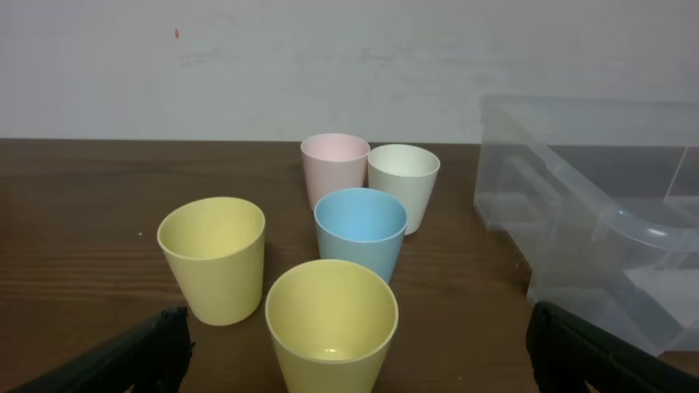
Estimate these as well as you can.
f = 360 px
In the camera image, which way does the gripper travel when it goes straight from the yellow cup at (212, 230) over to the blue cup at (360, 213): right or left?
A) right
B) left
A
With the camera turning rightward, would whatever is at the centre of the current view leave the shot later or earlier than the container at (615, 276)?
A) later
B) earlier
B
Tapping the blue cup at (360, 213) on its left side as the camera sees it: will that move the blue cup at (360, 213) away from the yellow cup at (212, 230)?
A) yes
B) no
A
